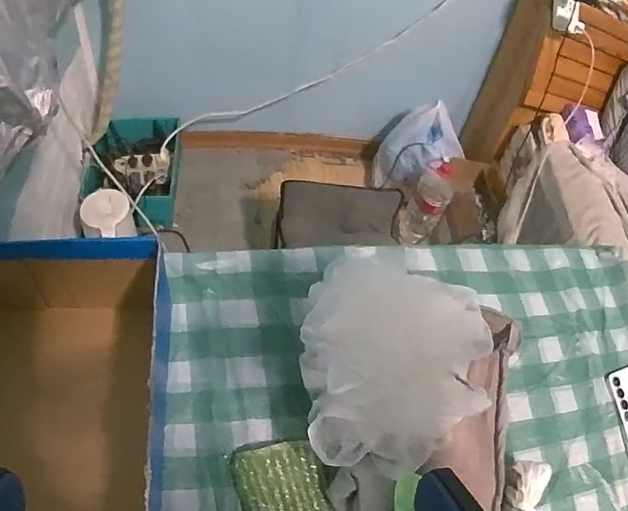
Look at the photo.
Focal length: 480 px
Q: How far away from the viewer does the spot at pixel [78, 401] sit? Say it as you would aloud.
A: Thirty-seven centimetres
Q: Now find how far the spot at pixel [340, 449] is from the spot at pixel [33, 141]. Say it as you would aloud.
A: Fifty-four centimetres
Q: What distance is the spot at pixel [340, 449] from the camera at? Say it as you would aloud.
A: Thirty-three centimetres
Q: The spot at pixel [33, 141] farther than the spot at pixel [31, 350] by? Say it as you would aloud.
A: Sixteen centimetres
Q: Tell me: the spot at pixel [222, 407] or the spot at pixel [611, 411], which is nearer the camera?
A: The spot at pixel [222, 407]
